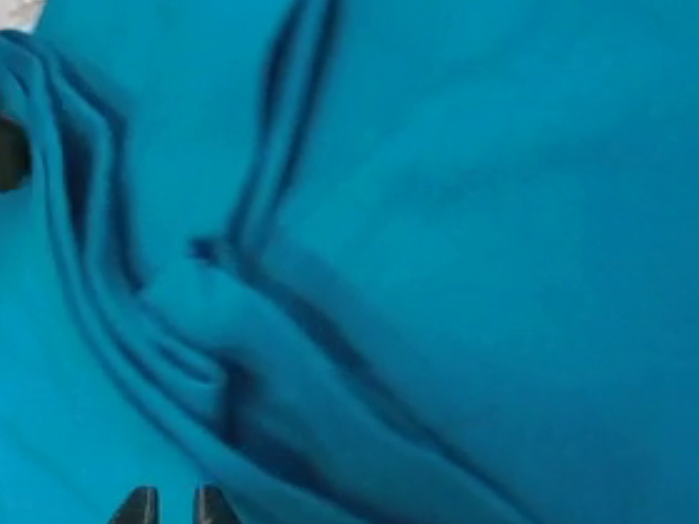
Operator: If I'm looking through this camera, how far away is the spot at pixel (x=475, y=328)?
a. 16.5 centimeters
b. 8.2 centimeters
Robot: a.
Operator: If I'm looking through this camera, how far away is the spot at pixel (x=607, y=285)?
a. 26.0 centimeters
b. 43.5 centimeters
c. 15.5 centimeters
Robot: c.
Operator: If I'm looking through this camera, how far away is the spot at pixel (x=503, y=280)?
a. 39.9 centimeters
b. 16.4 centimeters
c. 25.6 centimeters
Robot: b.
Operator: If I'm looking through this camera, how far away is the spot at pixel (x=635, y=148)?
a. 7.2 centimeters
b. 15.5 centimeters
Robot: b.
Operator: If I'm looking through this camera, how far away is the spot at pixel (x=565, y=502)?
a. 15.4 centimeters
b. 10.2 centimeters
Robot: a.
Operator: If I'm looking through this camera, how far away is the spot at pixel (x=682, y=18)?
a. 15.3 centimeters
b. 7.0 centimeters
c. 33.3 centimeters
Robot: a.
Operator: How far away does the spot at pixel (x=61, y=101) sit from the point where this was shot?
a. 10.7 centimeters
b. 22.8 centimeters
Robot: b.
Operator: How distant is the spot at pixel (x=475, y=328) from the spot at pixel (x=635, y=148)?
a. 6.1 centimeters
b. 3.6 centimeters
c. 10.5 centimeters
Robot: b.
